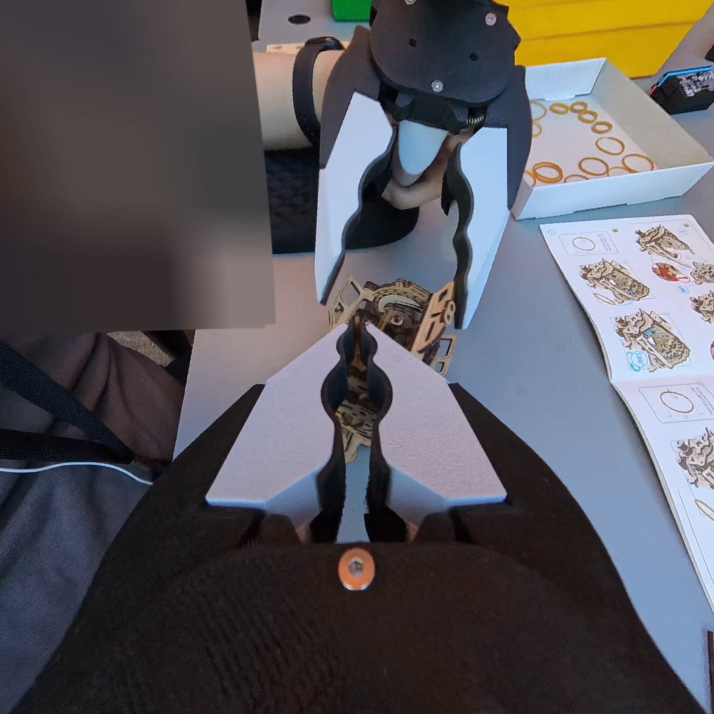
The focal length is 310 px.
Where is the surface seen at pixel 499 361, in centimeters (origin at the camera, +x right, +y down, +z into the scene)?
(10.4, 0.3, 22.7)

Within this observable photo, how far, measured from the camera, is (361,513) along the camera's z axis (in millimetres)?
189

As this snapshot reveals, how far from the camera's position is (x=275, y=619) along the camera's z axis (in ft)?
0.15

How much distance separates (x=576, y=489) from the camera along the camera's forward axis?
19.1 cm

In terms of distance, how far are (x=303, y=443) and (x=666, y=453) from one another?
237 mm

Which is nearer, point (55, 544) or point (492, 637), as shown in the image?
point (492, 637)

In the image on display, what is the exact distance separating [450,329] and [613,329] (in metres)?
0.12

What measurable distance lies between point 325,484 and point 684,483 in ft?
0.78

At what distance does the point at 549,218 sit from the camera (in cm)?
28.6

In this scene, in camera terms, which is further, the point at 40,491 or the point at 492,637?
the point at 40,491

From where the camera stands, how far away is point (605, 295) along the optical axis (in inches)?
9.52

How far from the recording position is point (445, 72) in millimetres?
148

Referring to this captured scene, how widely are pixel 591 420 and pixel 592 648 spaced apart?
0.679 ft

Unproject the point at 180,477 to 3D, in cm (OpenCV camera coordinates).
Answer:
(-3.9, 2.6, 7.0)

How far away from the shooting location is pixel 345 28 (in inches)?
18.52

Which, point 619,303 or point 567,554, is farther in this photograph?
point 619,303

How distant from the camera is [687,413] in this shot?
0.660 feet

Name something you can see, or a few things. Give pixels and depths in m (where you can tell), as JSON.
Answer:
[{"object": "model", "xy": [404, 313], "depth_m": 0.174}, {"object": "thin yellow rubber band", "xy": [357, 343]}, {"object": "open instruction booklet", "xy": [654, 301], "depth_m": 0.237}, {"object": "white tray", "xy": [614, 194], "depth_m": 0.275}]
